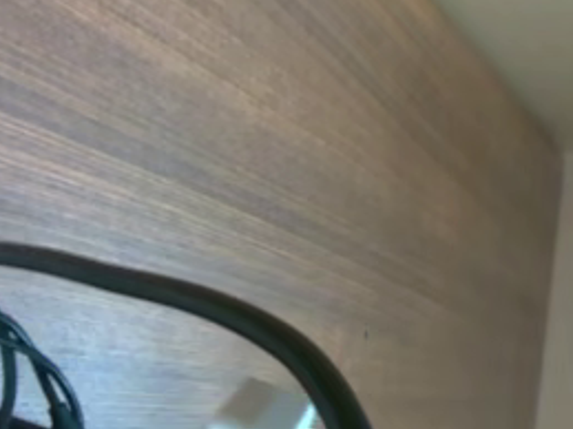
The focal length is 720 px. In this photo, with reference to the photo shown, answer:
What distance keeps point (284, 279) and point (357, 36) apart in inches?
7.30

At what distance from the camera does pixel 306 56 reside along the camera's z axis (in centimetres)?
47.7

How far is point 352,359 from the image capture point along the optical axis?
0.53 m

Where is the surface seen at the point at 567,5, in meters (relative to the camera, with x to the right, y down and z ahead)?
(0.238, -0.180, 0.582)

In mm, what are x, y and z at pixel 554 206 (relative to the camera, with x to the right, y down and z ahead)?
(343, -10, 881)

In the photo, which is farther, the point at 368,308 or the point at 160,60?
the point at 368,308

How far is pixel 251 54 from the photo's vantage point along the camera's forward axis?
17.17 inches

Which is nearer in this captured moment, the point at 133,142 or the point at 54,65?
the point at 54,65

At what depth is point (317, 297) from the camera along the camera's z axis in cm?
49.5

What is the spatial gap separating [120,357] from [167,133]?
0.373ft

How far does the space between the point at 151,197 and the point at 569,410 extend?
2.160 feet

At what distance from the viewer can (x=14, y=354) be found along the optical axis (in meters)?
0.33

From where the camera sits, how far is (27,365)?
0.34 m

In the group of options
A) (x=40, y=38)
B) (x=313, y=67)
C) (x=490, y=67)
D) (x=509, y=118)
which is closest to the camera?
(x=40, y=38)

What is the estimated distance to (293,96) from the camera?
1.535 ft

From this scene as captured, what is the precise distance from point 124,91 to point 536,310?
0.63 meters

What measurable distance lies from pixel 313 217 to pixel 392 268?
113 mm

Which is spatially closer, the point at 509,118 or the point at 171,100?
the point at 171,100

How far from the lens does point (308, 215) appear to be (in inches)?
19.03

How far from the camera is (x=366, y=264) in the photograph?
54.1cm

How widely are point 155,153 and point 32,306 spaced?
0.10 metres

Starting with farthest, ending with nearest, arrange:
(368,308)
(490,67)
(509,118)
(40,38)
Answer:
(509,118), (490,67), (368,308), (40,38)

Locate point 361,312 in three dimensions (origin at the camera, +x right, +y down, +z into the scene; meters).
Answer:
(0.057, 0.074, 0.537)
